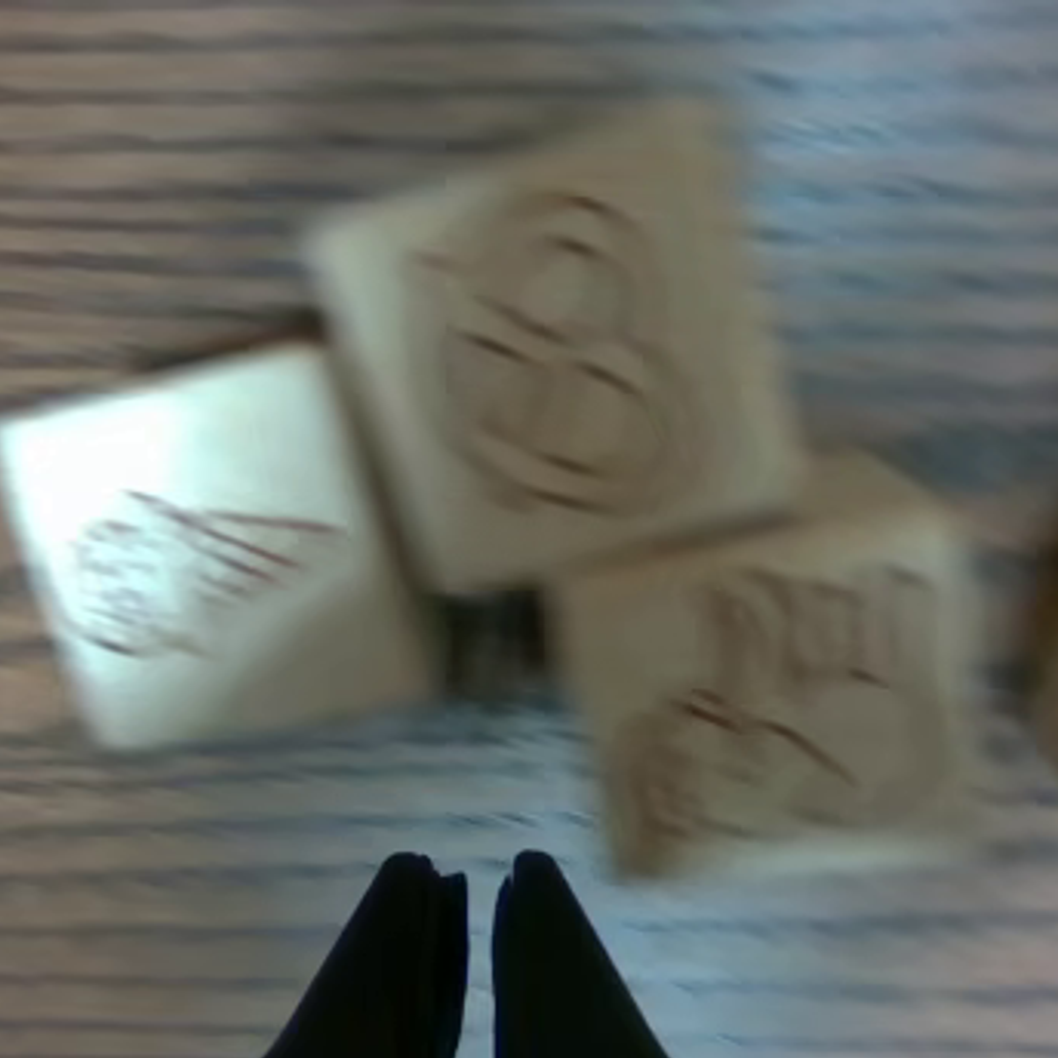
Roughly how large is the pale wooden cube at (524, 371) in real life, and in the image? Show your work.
Actual size ≈ 3.0 cm
Edges: (366, 426), (759, 291)
Size in pixels = sqrt((759 - 366)^2 + (426 - 291)^2) = 416 px
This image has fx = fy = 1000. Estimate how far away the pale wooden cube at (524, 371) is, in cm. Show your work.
Distance = focal length * actual size / size in pixels = 1000 * 3.0 / 416 = 7.2 cm
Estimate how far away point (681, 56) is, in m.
0.095
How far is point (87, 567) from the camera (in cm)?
8.6
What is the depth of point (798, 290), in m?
0.099
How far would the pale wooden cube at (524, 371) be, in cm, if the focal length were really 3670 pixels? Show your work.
Distance = focal length * actual size / size in pixels = 3670 * 3.0 / 416 = 26.5 cm
